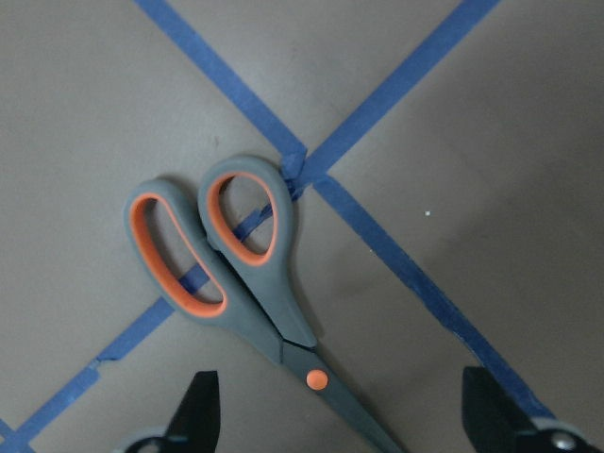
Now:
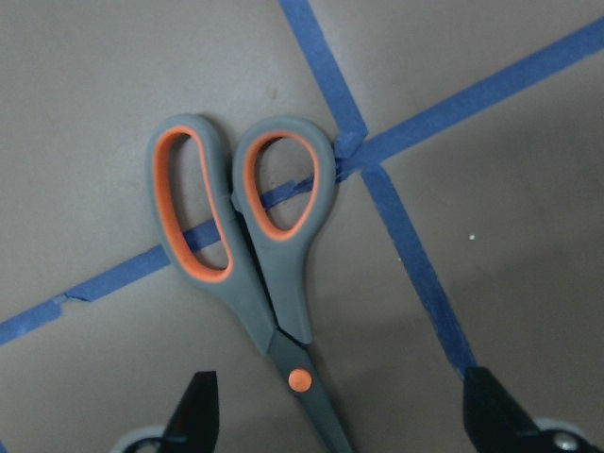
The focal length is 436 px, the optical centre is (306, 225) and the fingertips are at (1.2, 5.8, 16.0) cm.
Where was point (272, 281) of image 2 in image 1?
[265, 301]
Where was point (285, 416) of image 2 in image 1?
[316, 414]
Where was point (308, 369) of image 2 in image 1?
[321, 368]
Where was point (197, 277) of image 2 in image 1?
[201, 315]
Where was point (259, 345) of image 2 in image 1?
[271, 359]
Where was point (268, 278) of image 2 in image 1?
[261, 299]
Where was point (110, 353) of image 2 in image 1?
[150, 399]
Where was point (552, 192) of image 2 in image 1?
[487, 153]
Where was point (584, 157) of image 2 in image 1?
[504, 113]
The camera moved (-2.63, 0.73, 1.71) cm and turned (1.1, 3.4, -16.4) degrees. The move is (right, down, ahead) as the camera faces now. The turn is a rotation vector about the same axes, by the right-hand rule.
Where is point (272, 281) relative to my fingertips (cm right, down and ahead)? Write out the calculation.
Same point in image 1: (265, 301)
Lens distortion: small
Without the rotation = (265, 301) rotated by (-1.1, -3.4, 16.4) degrees = (218, 292)
Disparity in x = 218 − 272 = -54 px
Pixels from centre = 218 − 306 = -88 px
Depth = (focal length × move right − pixels from centre × move ahead) ÷ disparity = (436 × (-2.63) − (-88) × 1.71) ÷ (-54) = (-1146.68 − (-150.48)) ÷ (-54) = -996.2 ÷ (-54) = 18.4 cm
Right of the camera = (x − centre x) × depth ÷ focal length = (272 − 306) × 18.4 ÷ 436 = -1.4 cm
Down from the camera = (y − centre y) × depth ÷ focal length = (281 − 225) × 18.4 ÷ 436 = 2.4 cm
From the fingertips = (right, down, depth) − fingertips = (-1.4, 2.4, 18.4) − (1.2, 5.8, 16.0) = (-2.6, -3.4, 2.4) cm
Between the fingers? no
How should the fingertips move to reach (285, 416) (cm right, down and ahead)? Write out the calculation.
Same point in image 1: (316, 414)
Lens distortion: small
Without the rotation = (316, 414) rotated by (-1.1, -3.4, 16.4) degrees = (235, 416)
Disparity in x = 235 − 285 = -50 px
Pixels from centre = 235 − 306 = -71 px
Depth = (focal length × move right − pixels from centre × move ahead) ÷ disparity = (436 × (-2.63) − (-71) × 1.71) ÷ (-50) = (-1146.68 − (-121.41)) ÷ (-50) = -1025.27 ÷ (-50) = 20.5 cm
Right of the camera = (x − centre x) × depth ÷ focal length = (285 − 306) × 20.5 ÷ 436 = -1.0 cm
Down from the camera = (y − centre y) × depth ÷ focal length = (416 − 225) × 20.5 ÷ 436 = 9.0 cm
From the fingertips = (right, down, depth) − fingertips = (-1.0, 9.0, 20.5) − (1.2, 5.8, 16.0) = (-2.2, 3.2, 4.5) cm
Between the fingers? no
